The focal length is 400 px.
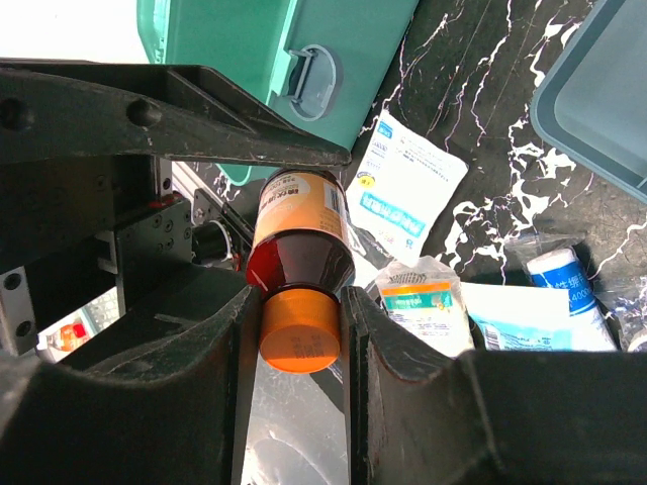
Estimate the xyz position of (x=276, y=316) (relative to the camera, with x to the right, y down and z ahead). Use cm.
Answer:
(-1.6, 2.3, 13.1)

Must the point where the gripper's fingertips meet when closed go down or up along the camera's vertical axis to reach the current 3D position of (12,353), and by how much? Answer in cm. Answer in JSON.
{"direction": "down", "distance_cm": 2.2}

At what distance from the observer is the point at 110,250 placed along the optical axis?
16.9 centimetres

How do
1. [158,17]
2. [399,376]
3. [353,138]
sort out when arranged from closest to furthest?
[399,376], [353,138], [158,17]

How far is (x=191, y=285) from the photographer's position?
7.70 inches

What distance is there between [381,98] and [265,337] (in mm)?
283

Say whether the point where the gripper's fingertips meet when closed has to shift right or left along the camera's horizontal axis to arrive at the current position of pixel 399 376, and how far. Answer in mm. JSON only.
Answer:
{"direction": "right", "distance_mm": 19}

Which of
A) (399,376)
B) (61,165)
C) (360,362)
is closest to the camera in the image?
(399,376)

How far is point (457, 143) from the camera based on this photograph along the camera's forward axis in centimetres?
31.3

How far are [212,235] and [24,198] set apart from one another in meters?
0.46

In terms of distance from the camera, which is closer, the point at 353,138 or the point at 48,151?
the point at 48,151

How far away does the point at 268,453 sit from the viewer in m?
0.74

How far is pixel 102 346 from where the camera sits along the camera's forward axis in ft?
0.50

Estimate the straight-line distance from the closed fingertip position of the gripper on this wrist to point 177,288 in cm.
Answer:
7.6

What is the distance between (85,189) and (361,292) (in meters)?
0.10

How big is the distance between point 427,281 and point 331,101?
175 mm

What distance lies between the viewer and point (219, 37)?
38.0 centimetres

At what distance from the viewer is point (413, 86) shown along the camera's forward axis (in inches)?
12.87

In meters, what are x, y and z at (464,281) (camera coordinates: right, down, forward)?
(0.121, 0.030, 0.341)

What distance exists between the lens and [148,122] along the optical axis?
125mm

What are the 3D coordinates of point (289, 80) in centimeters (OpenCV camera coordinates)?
(-2.2, -10.8, 25.8)

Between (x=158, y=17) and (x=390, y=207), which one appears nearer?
(x=390, y=207)

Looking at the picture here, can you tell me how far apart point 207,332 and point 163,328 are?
83 millimetres

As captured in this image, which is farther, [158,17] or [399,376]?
[158,17]

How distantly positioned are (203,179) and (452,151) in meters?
0.43

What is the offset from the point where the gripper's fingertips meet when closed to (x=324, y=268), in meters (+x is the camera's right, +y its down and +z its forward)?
(0.008, -0.009, -0.002)

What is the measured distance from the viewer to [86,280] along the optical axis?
0.556ft
